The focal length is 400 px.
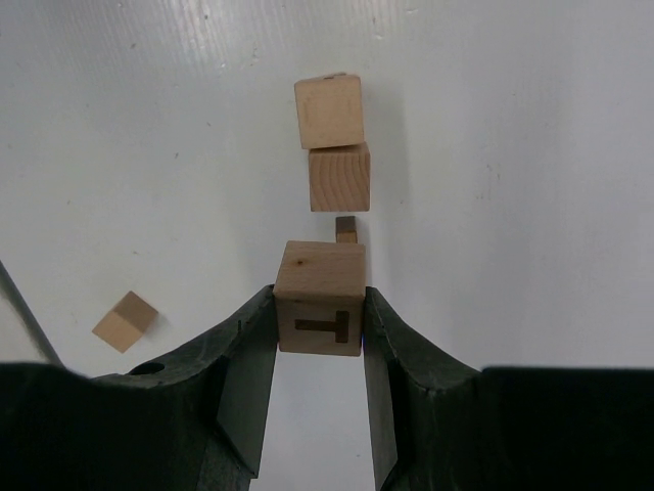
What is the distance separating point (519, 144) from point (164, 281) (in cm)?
28.9

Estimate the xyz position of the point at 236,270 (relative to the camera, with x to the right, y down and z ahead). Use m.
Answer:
(-0.079, 0.022, 0.321)

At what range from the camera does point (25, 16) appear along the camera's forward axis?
0.24 metres

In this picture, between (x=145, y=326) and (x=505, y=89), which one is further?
(x=145, y=326)

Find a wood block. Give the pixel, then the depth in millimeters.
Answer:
(319, 297), 130 millimeters

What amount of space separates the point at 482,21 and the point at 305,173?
148 mm

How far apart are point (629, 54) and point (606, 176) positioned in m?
0.08

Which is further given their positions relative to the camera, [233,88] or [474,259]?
[474,259]

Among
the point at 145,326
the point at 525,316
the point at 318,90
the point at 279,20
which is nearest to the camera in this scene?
the point at 318,90

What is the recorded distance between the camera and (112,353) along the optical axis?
14.07 inches

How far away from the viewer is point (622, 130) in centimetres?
27.4

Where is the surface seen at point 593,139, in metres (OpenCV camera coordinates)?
(0.179, -0.072, 0.277)

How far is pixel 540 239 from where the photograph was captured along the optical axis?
31.0cm

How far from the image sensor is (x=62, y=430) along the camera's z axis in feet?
0.13

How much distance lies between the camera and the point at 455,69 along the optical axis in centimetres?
25.8

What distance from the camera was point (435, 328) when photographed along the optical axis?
34.6 centimetres

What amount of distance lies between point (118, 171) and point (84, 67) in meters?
0.07

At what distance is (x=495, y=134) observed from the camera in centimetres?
27.5
